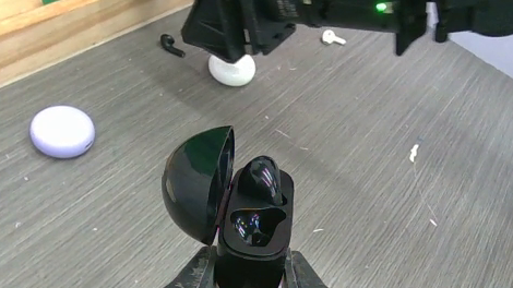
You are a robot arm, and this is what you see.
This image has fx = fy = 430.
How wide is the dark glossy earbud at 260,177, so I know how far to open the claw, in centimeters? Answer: about 1.2 cm
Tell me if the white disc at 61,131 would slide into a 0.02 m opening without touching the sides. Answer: no
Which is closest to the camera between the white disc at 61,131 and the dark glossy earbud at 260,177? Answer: the dark glossy earbud
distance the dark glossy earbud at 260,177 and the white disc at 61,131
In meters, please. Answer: about 0.266 m
